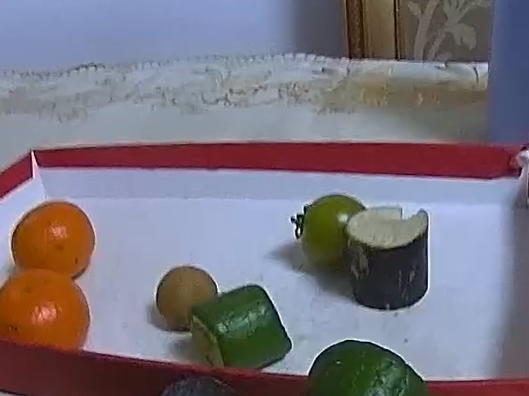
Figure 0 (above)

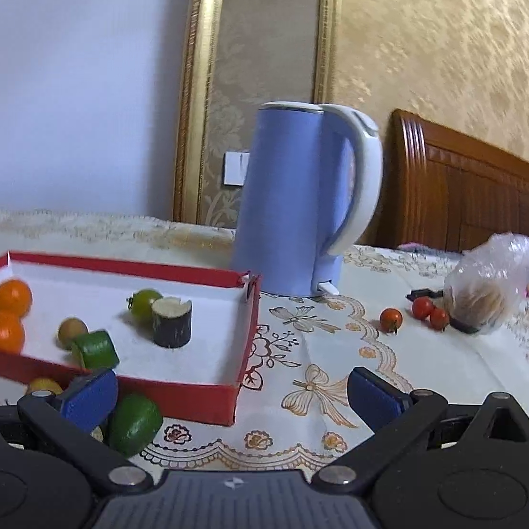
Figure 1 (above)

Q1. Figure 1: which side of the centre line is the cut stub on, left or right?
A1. left

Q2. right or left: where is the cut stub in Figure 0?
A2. right

